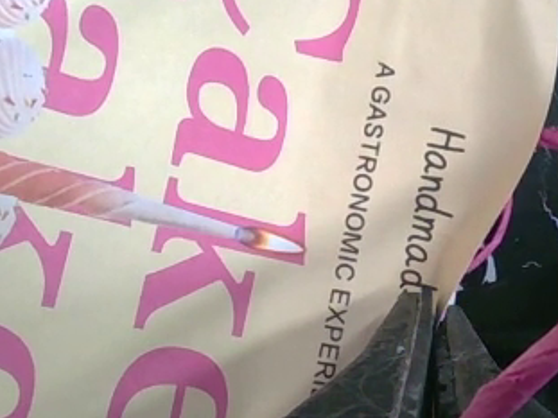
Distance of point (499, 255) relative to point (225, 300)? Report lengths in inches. 7.1in
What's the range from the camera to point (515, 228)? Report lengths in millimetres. 312mm
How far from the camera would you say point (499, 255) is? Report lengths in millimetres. 310mm
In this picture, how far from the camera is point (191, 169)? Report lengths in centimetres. 16.0cm
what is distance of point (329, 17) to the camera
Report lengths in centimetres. 16.2cm
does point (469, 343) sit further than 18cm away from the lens no
